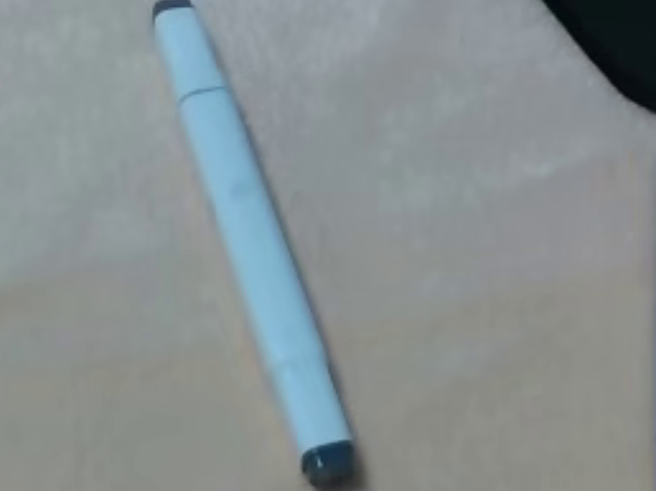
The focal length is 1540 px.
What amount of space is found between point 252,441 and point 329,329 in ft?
0.127

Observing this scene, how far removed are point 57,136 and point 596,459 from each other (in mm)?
170

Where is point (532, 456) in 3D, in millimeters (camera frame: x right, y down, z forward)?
(51, 53, 388)

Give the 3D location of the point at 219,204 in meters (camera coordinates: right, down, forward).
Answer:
(-0.029, -0.011, 0.411)

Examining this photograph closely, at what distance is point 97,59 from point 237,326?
0.321ft

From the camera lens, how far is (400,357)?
1.315 ft

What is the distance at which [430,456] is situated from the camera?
38.5cm

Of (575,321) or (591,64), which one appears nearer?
(575,321)

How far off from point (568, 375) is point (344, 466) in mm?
67

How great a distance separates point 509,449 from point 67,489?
0.363 ft

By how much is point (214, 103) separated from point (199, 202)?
2.8 centimetres

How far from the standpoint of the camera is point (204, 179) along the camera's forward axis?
0.416 m

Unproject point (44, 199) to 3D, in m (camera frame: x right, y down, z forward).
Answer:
(-0.077, -0.013, 0.418)

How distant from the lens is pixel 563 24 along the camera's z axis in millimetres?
472

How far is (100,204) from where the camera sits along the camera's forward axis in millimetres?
419

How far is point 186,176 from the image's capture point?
16.80 inches

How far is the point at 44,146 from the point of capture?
428mm

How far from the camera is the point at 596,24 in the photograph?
0.472m

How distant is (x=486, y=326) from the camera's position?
409mm
